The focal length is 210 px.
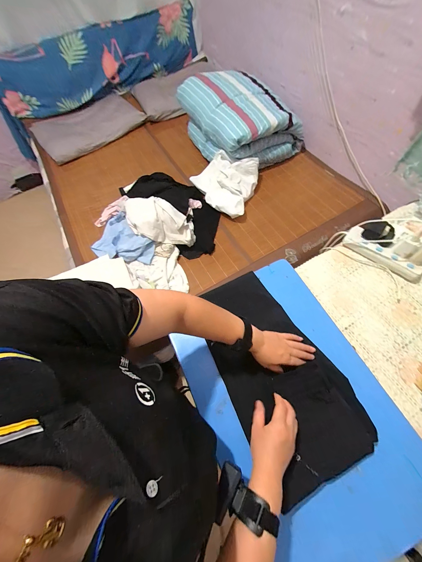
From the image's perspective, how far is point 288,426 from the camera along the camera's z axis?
372 mm

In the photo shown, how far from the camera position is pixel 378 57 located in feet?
2.86

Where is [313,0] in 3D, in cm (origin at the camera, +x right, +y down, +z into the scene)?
(45.9, -125.9, 95.3)

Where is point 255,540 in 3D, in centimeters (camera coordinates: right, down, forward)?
(5.9, 33.8, 27.6)

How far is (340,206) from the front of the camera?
1146 millimetres

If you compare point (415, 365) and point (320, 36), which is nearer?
point (415, 365)

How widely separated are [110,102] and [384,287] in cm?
207.9

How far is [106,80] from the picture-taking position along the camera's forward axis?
159.6 cm

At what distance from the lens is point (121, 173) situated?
1463 millimetres

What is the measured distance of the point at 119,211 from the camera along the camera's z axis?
113.6 centimetres

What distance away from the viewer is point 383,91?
3.065ft

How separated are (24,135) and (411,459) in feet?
8.65

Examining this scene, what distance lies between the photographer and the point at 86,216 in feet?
4.02

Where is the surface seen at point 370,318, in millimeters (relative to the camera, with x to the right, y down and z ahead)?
(426, 99, 565)

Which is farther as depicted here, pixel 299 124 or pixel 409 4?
pixel 299 124

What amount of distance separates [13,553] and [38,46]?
2.12 meters

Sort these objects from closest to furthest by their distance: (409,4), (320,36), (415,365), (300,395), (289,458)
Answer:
(289,458)
(300,395)
(415,365)
(409,4)
(320,36)

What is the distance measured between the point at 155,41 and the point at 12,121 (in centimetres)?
124.7

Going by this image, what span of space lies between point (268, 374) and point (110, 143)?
1.81 meters

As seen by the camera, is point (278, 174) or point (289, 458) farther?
point (278, 174)

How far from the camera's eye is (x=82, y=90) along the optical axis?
152.2cm

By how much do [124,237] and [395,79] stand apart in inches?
52.86

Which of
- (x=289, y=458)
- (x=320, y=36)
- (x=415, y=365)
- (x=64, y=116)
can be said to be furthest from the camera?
(x=64, y=116)
